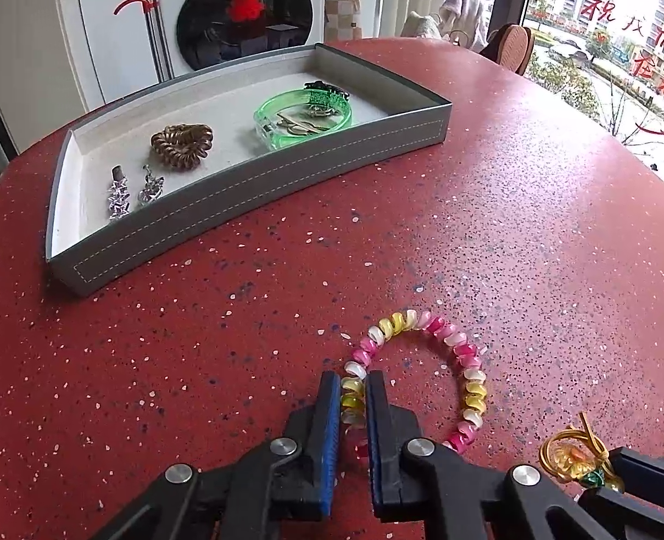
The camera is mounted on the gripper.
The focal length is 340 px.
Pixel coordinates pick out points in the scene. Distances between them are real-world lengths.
est. distance the point at (541,46) to the point at (422,259) ... 5597 millimeters.
the point at (541,46) observed depth ... 3499 millimeters.
farther one between the point at (422,259) and the point at (589,199) ... The point at (589,199).
